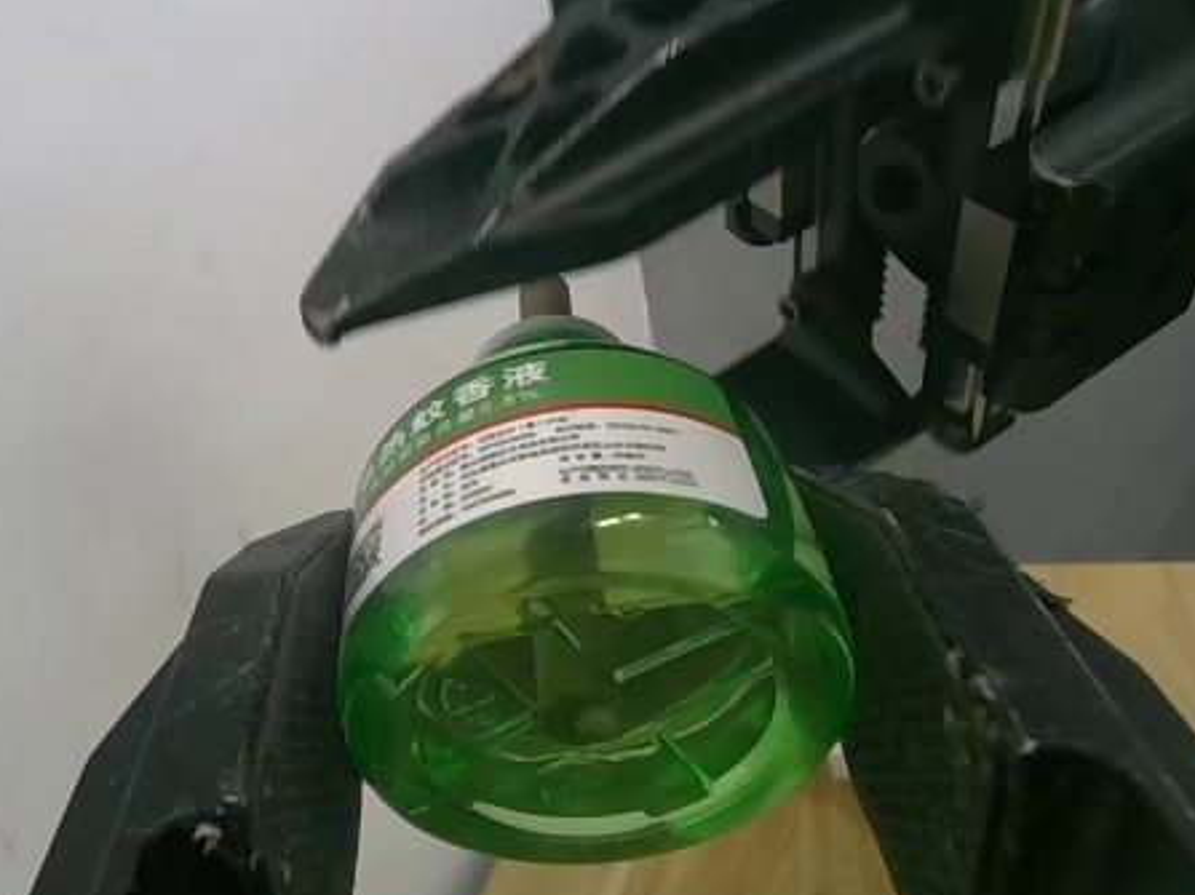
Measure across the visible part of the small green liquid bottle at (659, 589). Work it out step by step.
Physical size: about 3.7 cm
Edges: (346, 589), (835, 589)
Size in pixels = 835 - 346 = 489 px
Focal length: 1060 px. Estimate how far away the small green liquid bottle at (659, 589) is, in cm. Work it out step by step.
Depth = focal length * physical size / size in pixels = 1060 * 3.7 / 489 = 8.0 cm
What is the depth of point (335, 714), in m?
0.084
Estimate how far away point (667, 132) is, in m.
0.090
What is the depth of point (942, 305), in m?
0.122
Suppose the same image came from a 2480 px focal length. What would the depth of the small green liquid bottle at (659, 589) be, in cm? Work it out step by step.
Depth = focal length * physical size / size in pixels = 2480 * 3.7 / 489 = 18.8 cm
